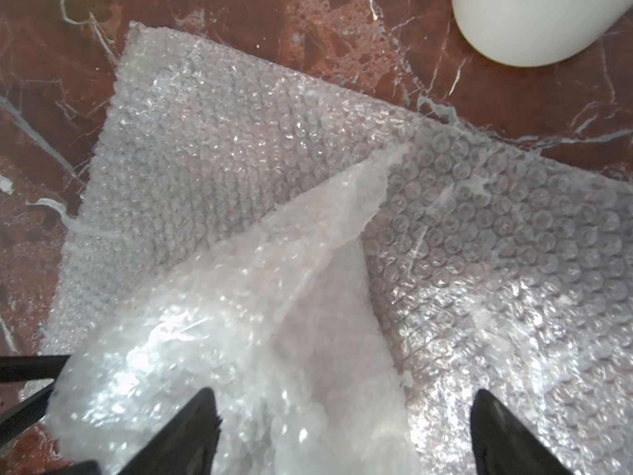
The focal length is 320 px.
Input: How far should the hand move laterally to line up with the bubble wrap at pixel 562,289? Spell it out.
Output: Right by twelve centimetres
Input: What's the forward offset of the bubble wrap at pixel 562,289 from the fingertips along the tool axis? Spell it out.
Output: Seven centimetres
